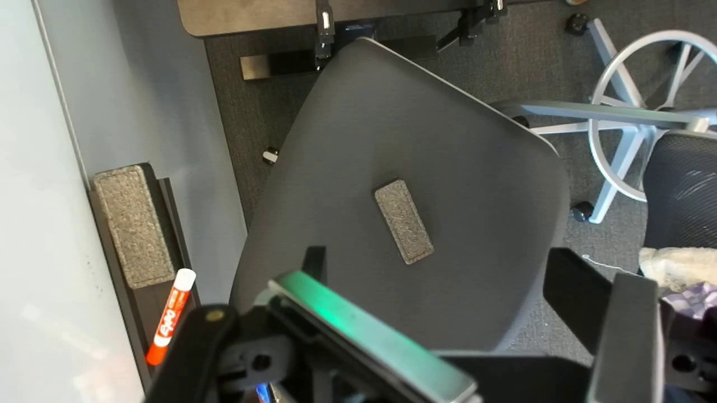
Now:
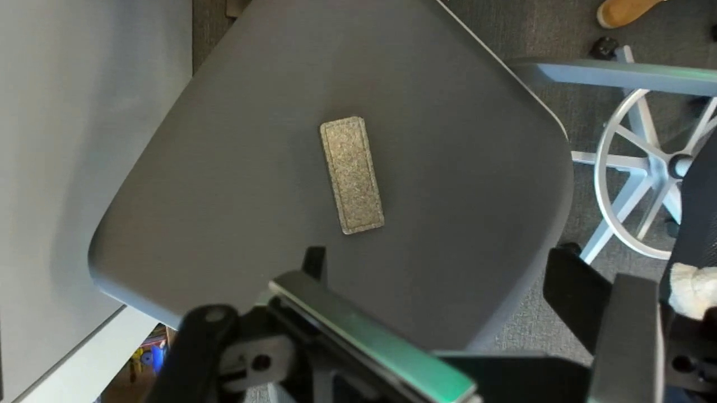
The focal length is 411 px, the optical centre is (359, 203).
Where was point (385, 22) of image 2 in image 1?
[403, 106]
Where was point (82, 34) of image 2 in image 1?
[167, 153]
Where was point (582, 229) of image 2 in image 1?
[591, 187]
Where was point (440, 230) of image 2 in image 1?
[476, 244]
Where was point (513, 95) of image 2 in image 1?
[509, 135]
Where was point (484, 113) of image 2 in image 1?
[490, 153]
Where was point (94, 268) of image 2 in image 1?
hidden
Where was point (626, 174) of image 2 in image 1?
[620, 131]
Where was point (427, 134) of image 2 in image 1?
[451, 178]
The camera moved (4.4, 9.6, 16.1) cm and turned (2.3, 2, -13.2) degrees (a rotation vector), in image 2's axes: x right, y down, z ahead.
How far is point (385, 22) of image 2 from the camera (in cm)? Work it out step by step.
Match in image 1: (403, 106)
Lens distortion: small
Without the rotation = (403, 106) rotated by (-2.3, -2, 13.2) degrees = (407, 134)
Shift in y = 134 - 22 = 112 px
Pixels from centre = 134 - 203 = -69 px
Depth = (focal length * move down - pixels from centre * move ahead) / shift = (411 * 9.6 - (-69) * 16.1) / 112 = (3945.6 - (-1110.9)) / 112 = 5056.5 / 112 = 45.1 cm
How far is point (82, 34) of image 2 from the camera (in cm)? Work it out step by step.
Match in image 1: (167, 153)
Lens distortion: small
Without the rotation = (167, 153) rotated by (-2.3, -2, 13.2) degrees = (166, 124)
Shift in y = 124 - 34 = 90 px
Pixels from centre = 124 - 203 = -79 px
Depth = (focal length * move down - pixels from centre * move ahead) / shift = (411 * 9.6 - (-79) * 16.1) / 90 = (3945.6 - (-1271.9)) / 90 = 5217.5 / 90 = 58.0 cm
